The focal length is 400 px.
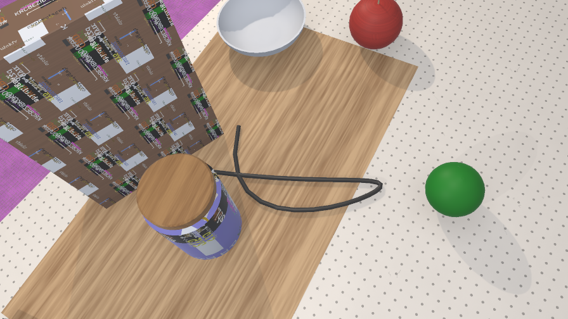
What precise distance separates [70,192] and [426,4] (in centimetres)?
62.3

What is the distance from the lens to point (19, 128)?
0.379 m

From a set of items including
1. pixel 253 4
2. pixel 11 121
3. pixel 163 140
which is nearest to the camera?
pixel 11 121

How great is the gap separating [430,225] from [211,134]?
31.7 centimetres

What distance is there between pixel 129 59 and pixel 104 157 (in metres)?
0.140

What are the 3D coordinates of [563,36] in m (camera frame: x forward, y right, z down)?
(0.611, 0.423, -0.187)

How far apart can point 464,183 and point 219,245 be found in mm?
290

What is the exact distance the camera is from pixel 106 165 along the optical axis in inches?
19.26

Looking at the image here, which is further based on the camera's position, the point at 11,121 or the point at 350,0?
the point at 350,0

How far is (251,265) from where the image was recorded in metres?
0.503

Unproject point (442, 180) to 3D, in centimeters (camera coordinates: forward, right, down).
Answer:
(46.6, 18.3, 2.5)

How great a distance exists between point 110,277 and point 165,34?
31.5 cm

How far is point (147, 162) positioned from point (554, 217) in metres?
0.518

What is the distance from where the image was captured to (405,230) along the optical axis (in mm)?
504

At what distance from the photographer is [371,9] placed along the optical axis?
1.886 ft

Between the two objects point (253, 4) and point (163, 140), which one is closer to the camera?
point (163, 140)

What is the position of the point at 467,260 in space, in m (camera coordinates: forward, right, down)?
(0.482, 0.220, 0.121)

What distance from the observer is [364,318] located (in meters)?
0.465

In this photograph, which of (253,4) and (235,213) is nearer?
(235,213)

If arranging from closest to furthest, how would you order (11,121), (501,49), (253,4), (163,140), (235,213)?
(11,121), (235,213), (163,140), (501,49), (253,4)

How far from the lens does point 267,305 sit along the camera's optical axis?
480 millimetres

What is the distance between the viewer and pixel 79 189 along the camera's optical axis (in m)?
0.492

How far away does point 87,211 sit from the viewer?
556mm
